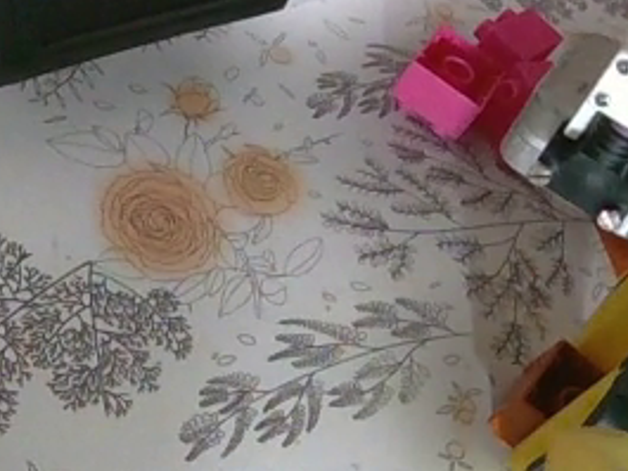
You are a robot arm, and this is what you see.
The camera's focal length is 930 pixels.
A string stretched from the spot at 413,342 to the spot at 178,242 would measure 3 inches.
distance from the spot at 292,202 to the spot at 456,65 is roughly 4 inches
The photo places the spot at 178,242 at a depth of 11 inches.
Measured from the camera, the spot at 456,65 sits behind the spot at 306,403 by 3 inches.
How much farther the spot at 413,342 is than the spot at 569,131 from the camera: 4 inches.
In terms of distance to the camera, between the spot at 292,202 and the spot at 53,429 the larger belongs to the spot at 292,202.
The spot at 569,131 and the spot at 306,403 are 5 inches apart.
